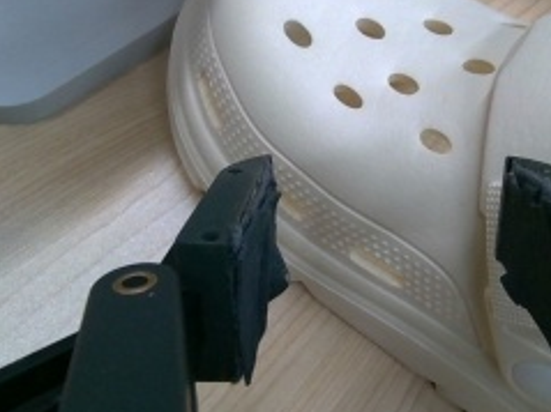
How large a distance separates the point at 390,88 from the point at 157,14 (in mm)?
109

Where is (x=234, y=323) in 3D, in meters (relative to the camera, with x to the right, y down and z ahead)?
(-0.006, 0.018, 0.078)

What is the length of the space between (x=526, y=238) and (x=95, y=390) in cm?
7.2

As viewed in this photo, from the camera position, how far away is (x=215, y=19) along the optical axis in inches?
5.93

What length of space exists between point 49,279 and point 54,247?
0.42 inches

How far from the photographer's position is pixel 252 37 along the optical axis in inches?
5.69

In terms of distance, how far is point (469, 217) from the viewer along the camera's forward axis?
12.3 cm

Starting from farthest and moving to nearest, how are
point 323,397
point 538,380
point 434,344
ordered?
1. point 323,397
2. point 434,344
3. point 538,380

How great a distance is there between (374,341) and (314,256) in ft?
0.14

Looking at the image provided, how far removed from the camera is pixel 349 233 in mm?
144

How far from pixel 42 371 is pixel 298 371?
0.368 feet

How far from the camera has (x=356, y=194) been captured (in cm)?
13.7

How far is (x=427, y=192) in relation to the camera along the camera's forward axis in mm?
128

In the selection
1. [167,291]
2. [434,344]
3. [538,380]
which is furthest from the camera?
[434,344]

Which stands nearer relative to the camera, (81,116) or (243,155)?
(243,155)

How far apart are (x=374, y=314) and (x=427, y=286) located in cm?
2.8

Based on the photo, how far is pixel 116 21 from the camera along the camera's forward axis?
0.20 m

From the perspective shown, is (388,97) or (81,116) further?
(81,116)

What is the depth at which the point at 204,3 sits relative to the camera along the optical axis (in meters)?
0.16

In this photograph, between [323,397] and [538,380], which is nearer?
[538,380]

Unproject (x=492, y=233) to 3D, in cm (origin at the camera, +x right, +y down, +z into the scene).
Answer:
(4.5, 0.6, 9.9)

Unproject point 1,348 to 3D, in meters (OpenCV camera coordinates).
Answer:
(-0.080, 0.042, 0.160)

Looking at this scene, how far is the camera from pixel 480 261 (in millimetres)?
125
